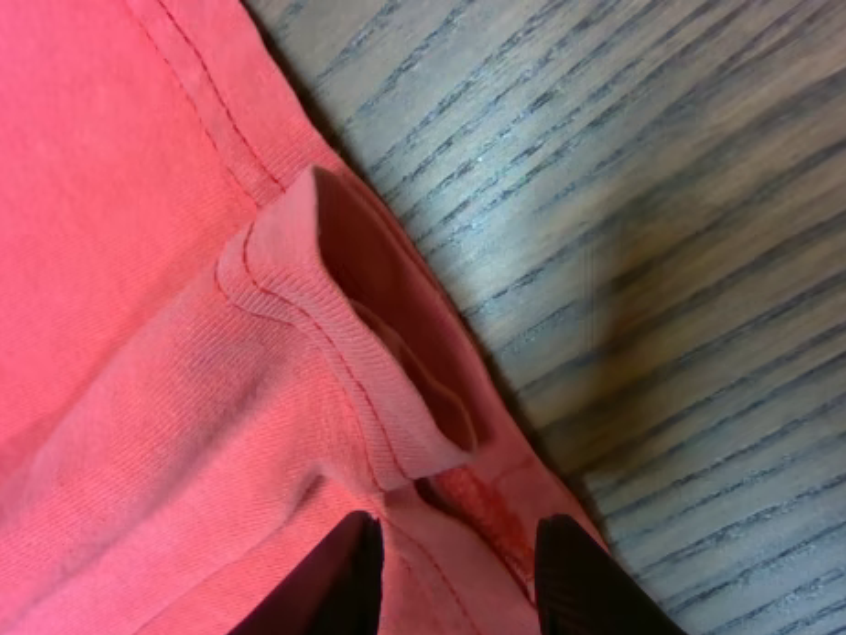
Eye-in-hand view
The approach-axis offset between the TCP and the coral cloth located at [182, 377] is 1.5 centimeters.
Relative to my fingers, the coral cloth is on my left.
Aiming the end effector at the coral cloth requires, in the camera image, a move up.
